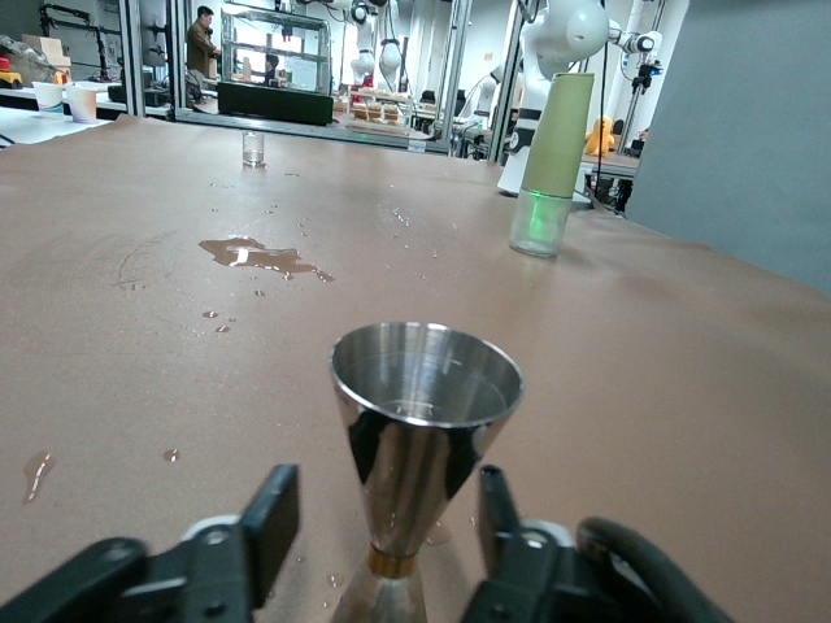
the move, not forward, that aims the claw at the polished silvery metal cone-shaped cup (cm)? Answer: 1 right / 4 up
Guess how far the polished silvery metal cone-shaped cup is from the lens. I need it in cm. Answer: 14
